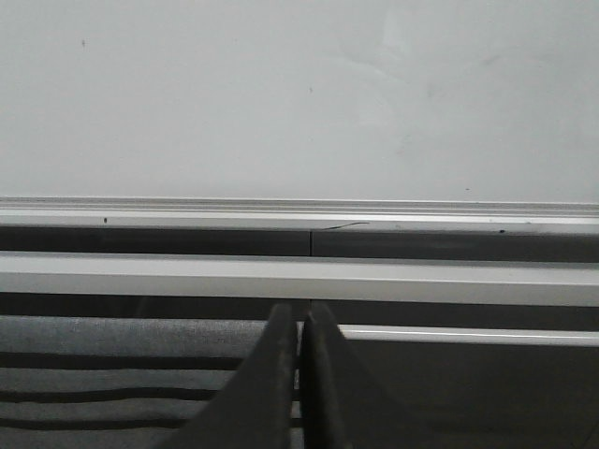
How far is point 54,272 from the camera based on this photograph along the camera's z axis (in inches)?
11.21

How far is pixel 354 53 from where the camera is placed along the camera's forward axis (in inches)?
7.98

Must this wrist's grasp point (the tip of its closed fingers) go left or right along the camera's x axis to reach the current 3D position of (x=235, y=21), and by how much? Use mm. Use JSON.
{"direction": "left", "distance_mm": 27}

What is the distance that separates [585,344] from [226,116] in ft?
0.90

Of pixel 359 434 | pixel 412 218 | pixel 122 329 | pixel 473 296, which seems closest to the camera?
pixel 359 434

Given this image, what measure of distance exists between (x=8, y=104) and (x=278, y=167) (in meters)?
0.14

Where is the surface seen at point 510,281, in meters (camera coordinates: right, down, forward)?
(0.126, 0.045, 0.278)

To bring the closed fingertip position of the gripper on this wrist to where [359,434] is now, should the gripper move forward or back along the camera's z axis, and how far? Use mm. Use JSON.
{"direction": "back", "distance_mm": 53}

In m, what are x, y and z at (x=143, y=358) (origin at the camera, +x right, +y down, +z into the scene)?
(-0.111, 0.109, 0.331)

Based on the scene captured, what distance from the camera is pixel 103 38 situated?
210mm

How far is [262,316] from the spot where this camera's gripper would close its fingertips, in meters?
0.20

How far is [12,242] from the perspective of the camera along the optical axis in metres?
0.28

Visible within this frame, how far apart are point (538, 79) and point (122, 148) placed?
0.657ft

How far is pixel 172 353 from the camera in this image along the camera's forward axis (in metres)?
0.33

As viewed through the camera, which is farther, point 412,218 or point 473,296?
point 473,296

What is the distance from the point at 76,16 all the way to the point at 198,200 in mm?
103

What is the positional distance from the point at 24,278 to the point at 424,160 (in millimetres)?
248

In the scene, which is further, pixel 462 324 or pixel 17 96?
pixel 462 324

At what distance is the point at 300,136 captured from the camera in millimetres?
227

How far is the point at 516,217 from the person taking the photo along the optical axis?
248 millimetres

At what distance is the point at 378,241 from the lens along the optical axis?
26.3cm

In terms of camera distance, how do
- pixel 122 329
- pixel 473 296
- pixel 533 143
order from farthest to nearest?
pixel 122 329
pixel 473 296
pixel 533 143

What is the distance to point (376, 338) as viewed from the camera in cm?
31.5

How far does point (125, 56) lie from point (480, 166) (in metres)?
0.18

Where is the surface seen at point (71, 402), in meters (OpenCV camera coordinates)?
(-0.178, 0.154, 0.364)

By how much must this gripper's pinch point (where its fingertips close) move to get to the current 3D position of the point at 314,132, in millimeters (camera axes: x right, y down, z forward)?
(7, -69, 109)

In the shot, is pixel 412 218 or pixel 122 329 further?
pixel 122 329
